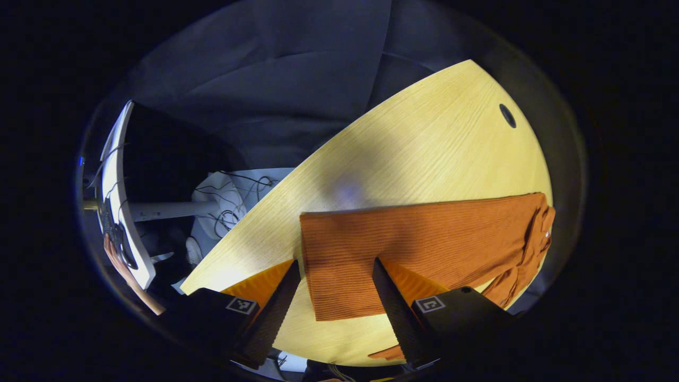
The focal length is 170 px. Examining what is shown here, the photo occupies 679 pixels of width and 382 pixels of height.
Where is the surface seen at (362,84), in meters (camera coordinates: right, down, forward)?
(0.075, -0.380, 0.410)

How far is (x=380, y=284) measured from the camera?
4.47 inches

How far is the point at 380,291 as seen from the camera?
110mm

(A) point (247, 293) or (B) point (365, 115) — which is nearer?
(A) point (247, 293)

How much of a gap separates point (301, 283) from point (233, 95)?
0.597 metres

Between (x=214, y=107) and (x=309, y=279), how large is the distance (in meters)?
0.678

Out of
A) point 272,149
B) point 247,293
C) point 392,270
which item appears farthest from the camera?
point 272,149

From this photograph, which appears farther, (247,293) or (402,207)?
(402,207)

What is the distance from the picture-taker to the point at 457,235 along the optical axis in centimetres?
14.2

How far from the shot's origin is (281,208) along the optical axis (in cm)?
13.5

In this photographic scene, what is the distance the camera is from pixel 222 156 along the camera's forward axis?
0.695m

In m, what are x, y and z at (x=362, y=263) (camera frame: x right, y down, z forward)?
(0.022, 0.069, 0.136)

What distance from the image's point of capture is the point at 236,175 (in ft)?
2.431

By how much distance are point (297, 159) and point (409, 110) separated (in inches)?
24.33

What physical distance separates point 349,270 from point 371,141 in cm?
13.1

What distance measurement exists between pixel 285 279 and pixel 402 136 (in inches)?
6.54

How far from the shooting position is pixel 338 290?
138mm

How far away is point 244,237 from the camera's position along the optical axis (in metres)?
0.133

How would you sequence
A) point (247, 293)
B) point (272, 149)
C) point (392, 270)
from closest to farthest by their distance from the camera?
point (247, 293) → point (392, 270) → point (272, 149)

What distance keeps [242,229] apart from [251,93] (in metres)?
0.509

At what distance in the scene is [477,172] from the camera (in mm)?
143

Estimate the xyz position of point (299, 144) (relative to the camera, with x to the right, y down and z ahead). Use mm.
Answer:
(-159, -239, 669)
